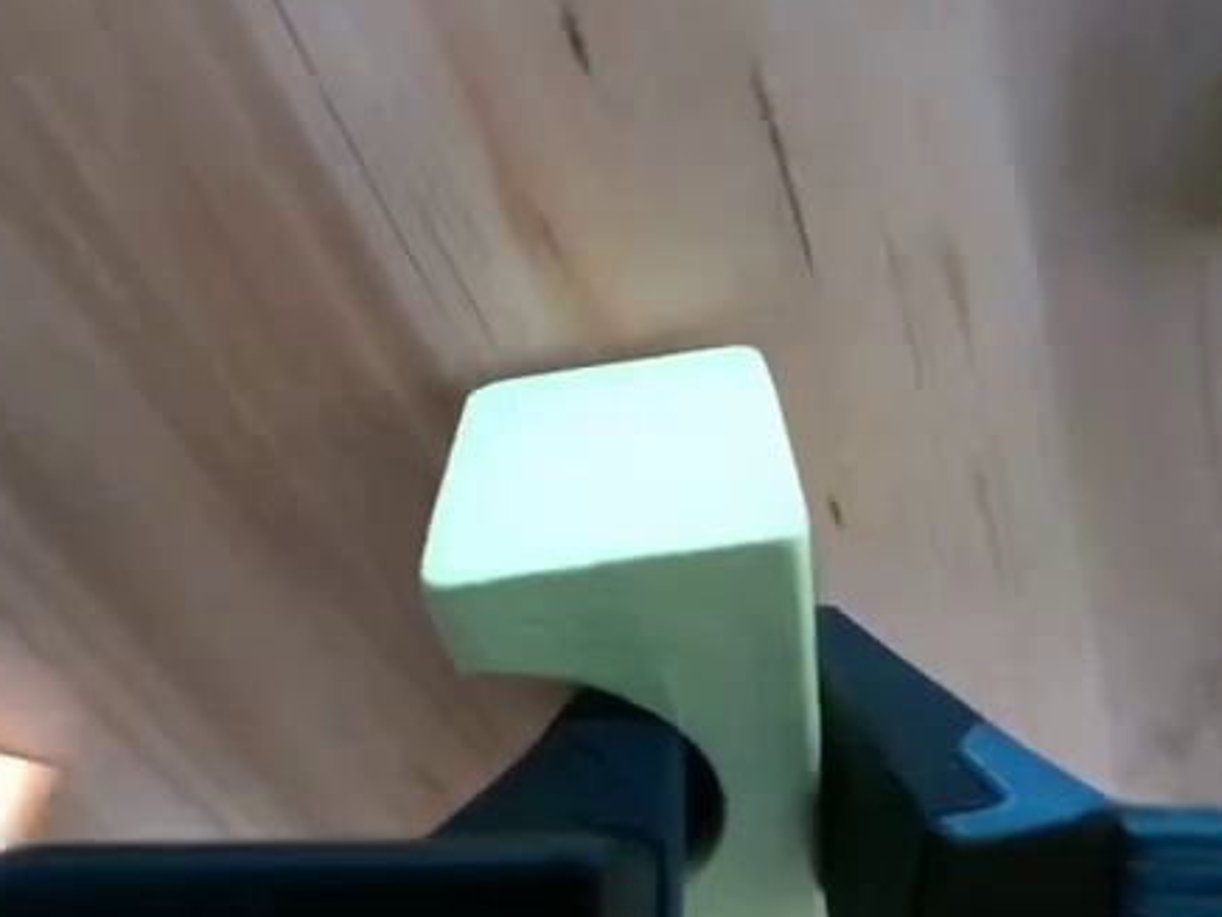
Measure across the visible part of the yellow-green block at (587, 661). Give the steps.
Actual size ≈ 2.8 cm
Edges: (464, 668), (811, 651)
Size in the image = √((811 − 464)² + (668 − 651)²) = 347 px
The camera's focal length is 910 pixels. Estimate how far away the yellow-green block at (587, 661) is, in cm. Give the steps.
Depth = focal length × actual size ÷ size in the image = 910 × 2.8 ÷ 347 = 7.3 cm
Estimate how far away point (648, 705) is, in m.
0.078
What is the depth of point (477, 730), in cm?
12.5
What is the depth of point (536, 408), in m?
0.089
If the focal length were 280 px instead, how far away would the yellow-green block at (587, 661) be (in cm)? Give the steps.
Depth = focal length × actual size ÷ size in the image = 280 × 2.8 ÷ 347 = 2.3 cm
